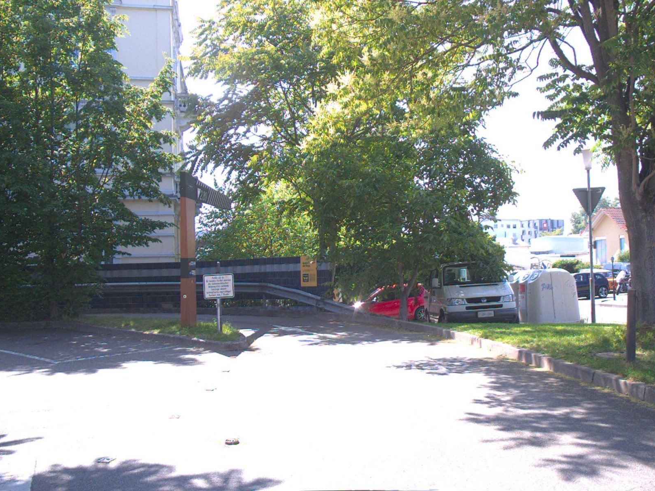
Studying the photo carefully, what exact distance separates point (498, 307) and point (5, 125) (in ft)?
39.5

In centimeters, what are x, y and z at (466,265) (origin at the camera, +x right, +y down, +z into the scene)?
(366, 50, 1729)

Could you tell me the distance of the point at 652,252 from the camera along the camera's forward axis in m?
9.52

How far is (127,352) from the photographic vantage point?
41.2ft

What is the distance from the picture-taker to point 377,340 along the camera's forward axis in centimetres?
1299

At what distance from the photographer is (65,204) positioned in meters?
15.5

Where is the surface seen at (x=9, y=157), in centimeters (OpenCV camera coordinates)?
(-696, -183, 1473)

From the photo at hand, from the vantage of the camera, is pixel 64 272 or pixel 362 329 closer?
pixel 362 329

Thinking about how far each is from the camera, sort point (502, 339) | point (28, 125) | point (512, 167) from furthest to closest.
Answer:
point (512, 167)
point (28, 125)
point (502, 339)

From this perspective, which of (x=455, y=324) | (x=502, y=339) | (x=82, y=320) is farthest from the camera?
(x=82, y=320)

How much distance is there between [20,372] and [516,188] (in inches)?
536

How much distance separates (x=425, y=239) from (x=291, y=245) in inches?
449

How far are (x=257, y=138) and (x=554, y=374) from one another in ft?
42.7

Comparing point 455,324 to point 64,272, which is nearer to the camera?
point 455,324

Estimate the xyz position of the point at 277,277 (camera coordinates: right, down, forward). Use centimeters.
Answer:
(-148, 92, 1993)

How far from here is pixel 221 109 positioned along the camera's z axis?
1855 cm

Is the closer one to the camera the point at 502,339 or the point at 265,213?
the point at 502,339

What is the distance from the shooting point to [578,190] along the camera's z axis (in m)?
17.5

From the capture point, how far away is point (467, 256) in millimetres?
16652

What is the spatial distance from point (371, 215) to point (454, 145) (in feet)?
9.06

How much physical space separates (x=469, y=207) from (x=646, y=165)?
28.1ft

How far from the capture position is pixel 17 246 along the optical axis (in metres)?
17.3

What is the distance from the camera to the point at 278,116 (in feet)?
66.2
